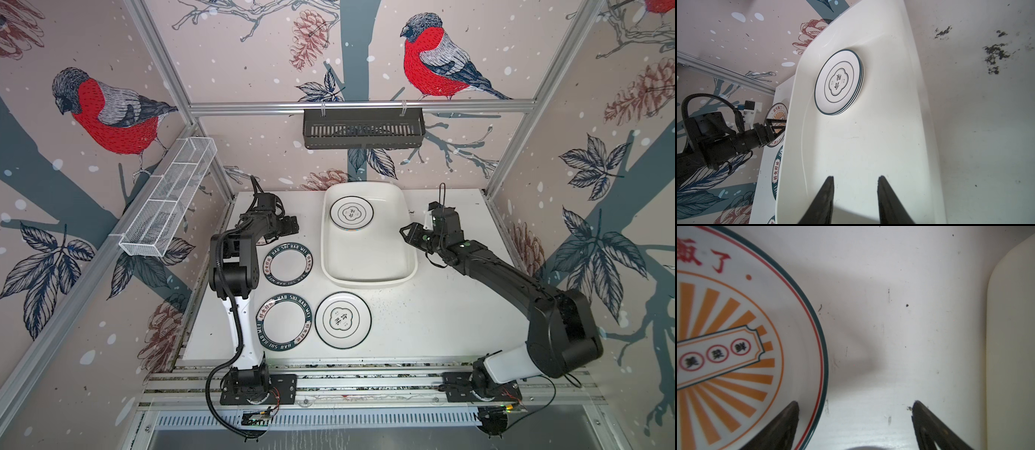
- the sunburst plate at x=735, y=345 separation from fingertips: 10.0 centimetres
